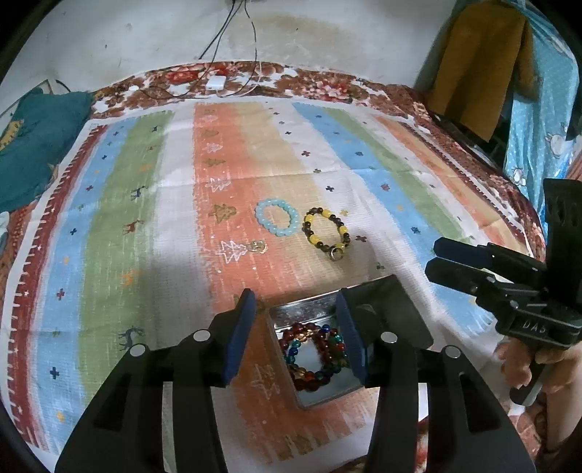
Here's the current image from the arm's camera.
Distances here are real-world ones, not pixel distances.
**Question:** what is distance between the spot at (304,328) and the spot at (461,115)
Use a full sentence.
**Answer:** Measured point to point, the spot at (304,328) and the spot at (461,115) are 132.0 centimeters apart.

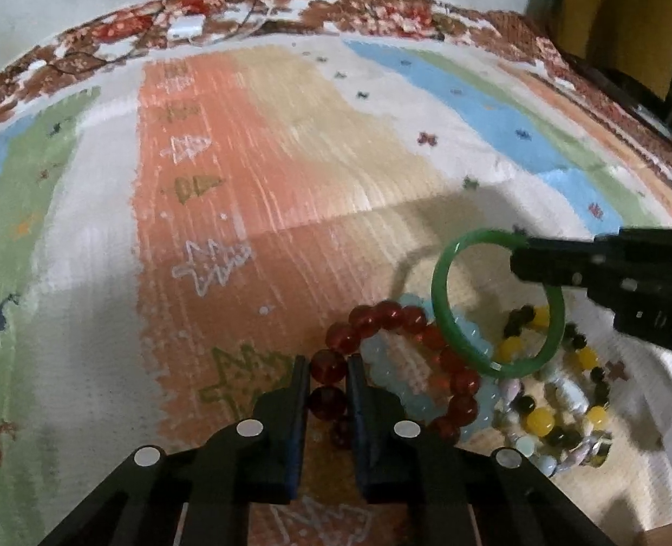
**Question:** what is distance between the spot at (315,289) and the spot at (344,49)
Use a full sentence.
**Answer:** Measured point to point, the spot at (315,289) and the spot at (344,49) are 45.8 centimeters apart.

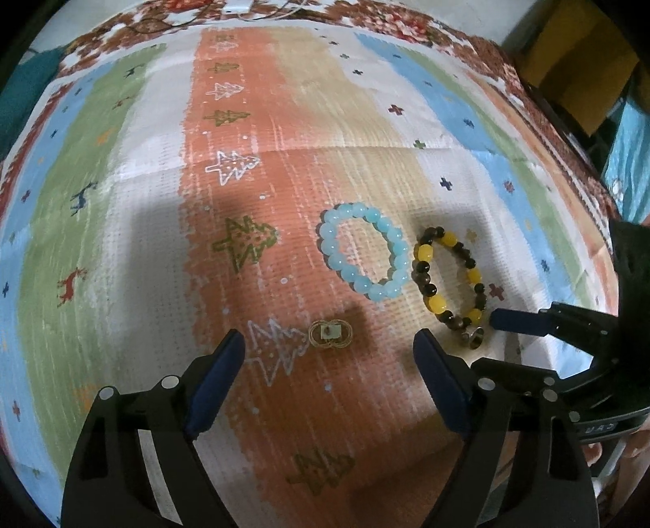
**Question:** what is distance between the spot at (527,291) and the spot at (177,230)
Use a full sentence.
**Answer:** Measured point to point, the spot at (527,291) and the spot at (177,230) are 31.6 centimeters apart.

